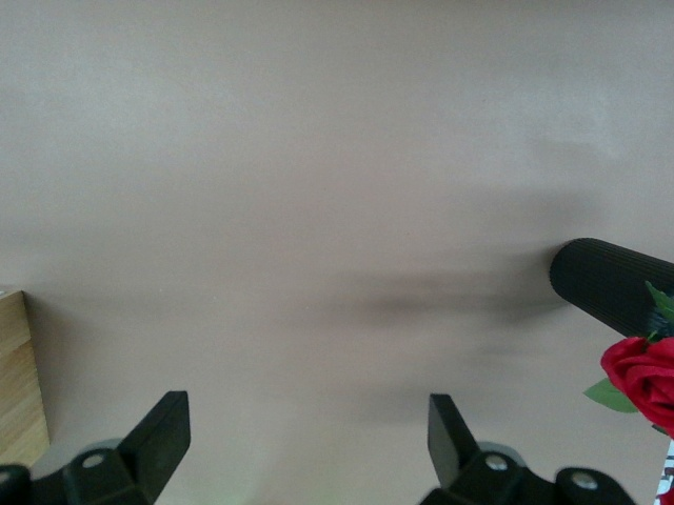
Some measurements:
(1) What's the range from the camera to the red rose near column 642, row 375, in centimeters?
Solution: About 23.9 centimeters.
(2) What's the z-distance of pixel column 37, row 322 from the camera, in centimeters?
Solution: About 58.4 centimeters.
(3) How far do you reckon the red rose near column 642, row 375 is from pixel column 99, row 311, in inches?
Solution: About 24.7 inches.
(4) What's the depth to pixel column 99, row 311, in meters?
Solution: About 0.583 meters.
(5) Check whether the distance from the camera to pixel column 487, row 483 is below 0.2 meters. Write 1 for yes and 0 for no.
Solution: 1
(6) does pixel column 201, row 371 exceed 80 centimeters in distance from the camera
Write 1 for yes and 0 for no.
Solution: 0
